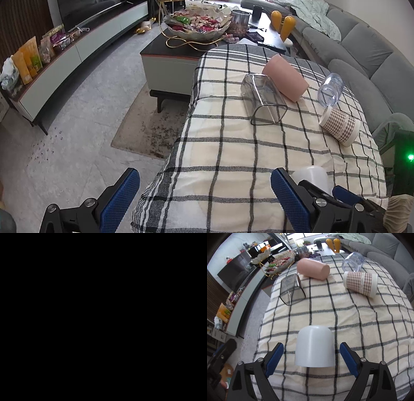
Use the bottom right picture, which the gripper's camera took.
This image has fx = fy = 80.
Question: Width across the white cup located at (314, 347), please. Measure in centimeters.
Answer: Best guess: 6.3 cm.

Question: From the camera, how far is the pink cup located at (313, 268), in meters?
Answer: 0.214 m or so.

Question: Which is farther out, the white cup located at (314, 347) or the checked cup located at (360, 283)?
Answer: The checked cup is deeper.

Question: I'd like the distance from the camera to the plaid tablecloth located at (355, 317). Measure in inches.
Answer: I'd say 6.5 in.

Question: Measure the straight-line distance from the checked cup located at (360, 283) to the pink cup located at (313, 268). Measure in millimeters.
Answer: It's about 153 mm.

